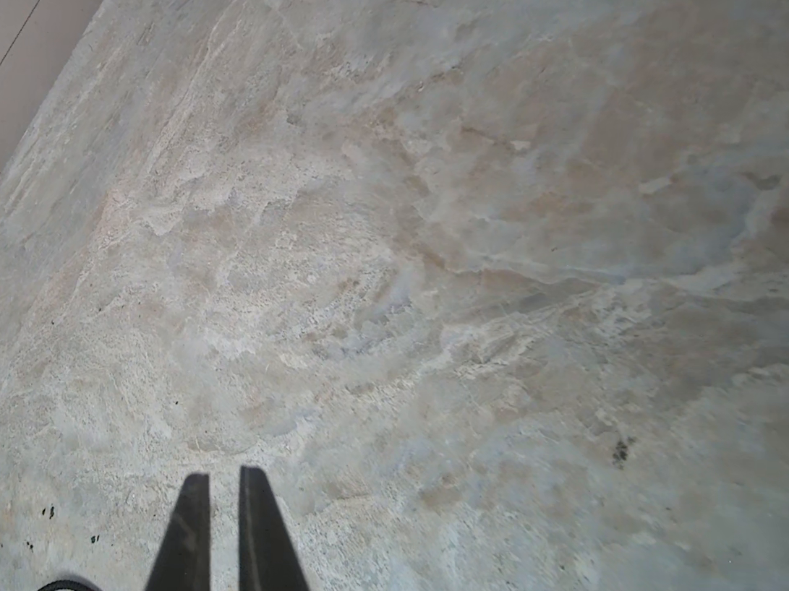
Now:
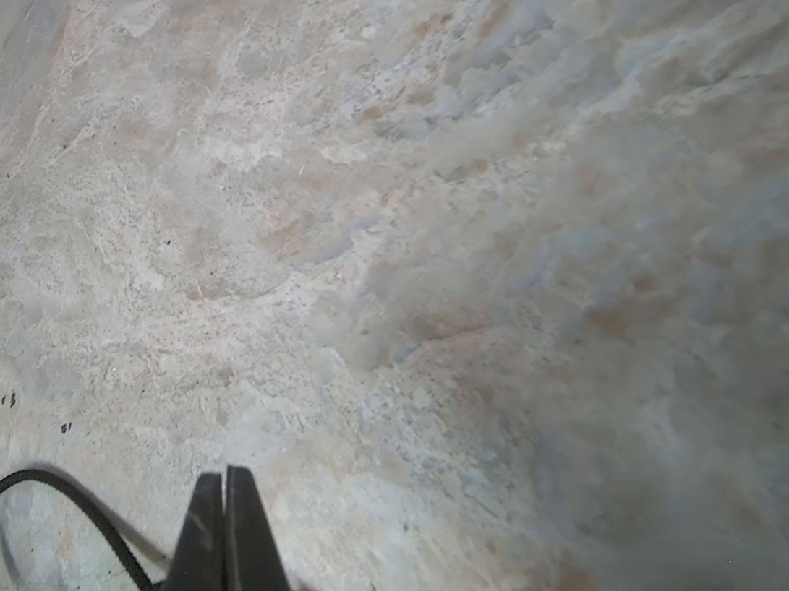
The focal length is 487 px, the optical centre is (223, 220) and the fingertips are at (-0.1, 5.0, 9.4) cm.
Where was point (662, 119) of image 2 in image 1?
[460, 379]
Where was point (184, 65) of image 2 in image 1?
[192, 268]
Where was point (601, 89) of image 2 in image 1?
[432, 352]
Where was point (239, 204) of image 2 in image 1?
[226, 383]
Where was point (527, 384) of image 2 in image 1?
[387, 533]
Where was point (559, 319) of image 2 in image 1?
[405, 494]
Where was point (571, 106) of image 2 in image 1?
[417, 360]
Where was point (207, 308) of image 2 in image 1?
[202, 458]
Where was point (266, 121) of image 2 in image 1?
[246, 325]
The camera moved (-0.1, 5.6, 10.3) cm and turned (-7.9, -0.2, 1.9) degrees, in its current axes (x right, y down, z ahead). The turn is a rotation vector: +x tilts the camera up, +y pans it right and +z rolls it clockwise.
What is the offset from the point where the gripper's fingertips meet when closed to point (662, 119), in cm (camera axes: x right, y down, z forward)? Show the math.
Match in image 1: (460, 379)
Lens distortion: small
Without the rotation = (460, 379) rotated by (7.9, 0.2, -1.9) degrees = (458, 300)
Shift in x = 458 − 662 = -204 px
Pixels from centre = 458 − 223 = 235 px
Depth = (focal length × move right − pixels from centre × move ahead) / shift = (487 × (-0.1) − 235 × 10.3) / (-204) = (-48.7 − 2420.5) / (-204) = -2469.2 / (-204) = 12.1 cm
Right of the camera = (x − centre x) × depth / focal length = (662 − 223) × 12.1 / 487 = 10.9 cm
Down from the camera = (y − centre y) × depth / focal length = (119 − 220) × 12.1 / 487 = -2.5 cm
From the fingertips = (right, down, depth) − fingertips = (10.9, -2.5, 12.1) − (-0.1, 5.0, 9.4) = (11.0, -7.5, 2.7) cm
Would the fingertips close on that exact spot? no
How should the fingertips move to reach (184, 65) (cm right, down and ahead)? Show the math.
Match in image 1: (192, 268)
Lens distortion: small, but non-square pixels can throw off triangulation
Estimated depth ≈ 23.8 cm
Right of the camera ≈ -1.9 cm
Down from the camera ≈ -7.1 cm
From the fingertips = (right, down, depth) − fingertips = (-1.9, -7.1, 23.8) − (-0.1, 5.0, 9.4) = (-1.8, -12.1, 14.4) cm
Would the fingertips close on that exact spot? no
